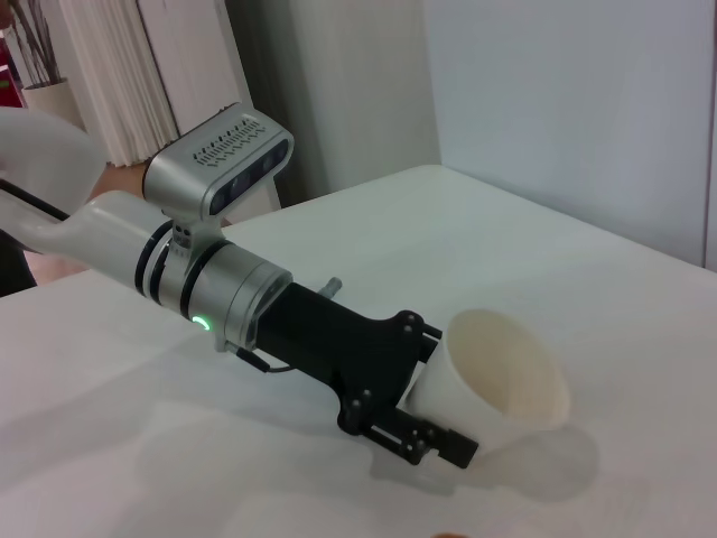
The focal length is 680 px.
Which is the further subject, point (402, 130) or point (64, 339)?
point (402, 130)

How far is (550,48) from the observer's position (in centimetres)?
69.3

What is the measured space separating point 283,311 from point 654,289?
0.345m

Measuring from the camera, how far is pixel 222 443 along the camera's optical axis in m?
0.478

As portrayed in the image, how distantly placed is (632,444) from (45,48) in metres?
3.056

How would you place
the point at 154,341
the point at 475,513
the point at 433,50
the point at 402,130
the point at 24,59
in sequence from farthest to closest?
the point at 24,59
the point at 402,130
the point at 433,50
the point at 154,341
the point at 475,513

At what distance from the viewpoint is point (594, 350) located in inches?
20.15

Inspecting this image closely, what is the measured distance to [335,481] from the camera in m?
0.426

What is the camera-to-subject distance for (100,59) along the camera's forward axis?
255.1 centimetres

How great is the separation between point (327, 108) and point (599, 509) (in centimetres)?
127.9

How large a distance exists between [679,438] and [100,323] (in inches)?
20.55

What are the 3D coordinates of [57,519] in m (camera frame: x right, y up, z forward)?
(-0.196, -0.158, 0.435)

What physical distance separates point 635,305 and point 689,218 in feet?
0.382

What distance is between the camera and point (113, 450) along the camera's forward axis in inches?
19.30

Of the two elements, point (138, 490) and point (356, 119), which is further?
point (356, 119)

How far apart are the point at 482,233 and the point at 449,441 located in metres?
0.382

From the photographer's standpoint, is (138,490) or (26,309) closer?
(138,490)

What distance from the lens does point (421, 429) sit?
1.246 feet

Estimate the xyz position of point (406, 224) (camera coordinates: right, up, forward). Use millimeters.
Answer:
(46, 53, 782)

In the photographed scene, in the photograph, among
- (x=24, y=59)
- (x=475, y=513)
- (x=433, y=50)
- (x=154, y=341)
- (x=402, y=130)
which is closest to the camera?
(x=475, y=513)

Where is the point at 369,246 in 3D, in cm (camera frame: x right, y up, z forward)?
(0.3, 2.7, 74.5)

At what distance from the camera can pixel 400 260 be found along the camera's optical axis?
69.9cm

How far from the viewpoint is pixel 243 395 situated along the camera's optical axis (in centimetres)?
52.4
